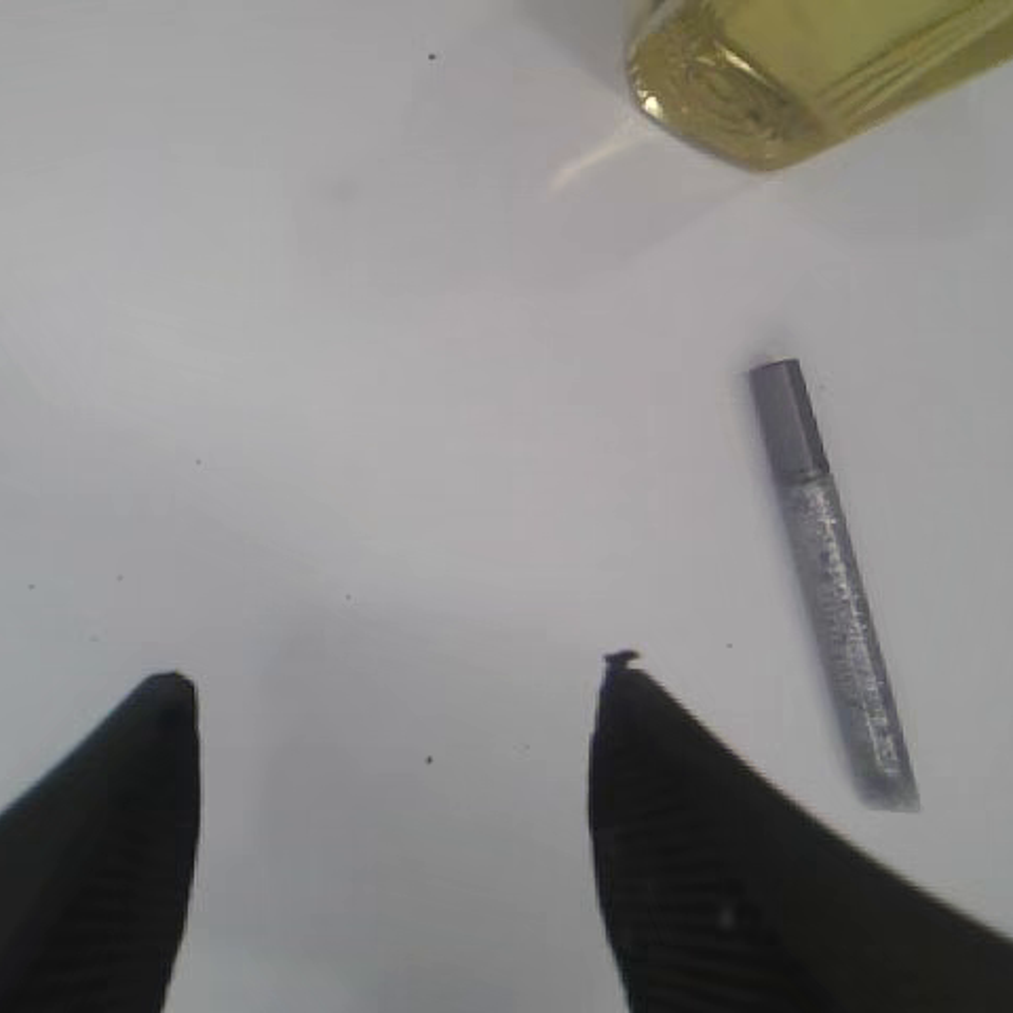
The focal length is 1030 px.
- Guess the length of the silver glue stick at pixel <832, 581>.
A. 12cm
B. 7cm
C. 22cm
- A
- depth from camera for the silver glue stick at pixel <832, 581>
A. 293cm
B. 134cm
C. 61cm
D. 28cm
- D
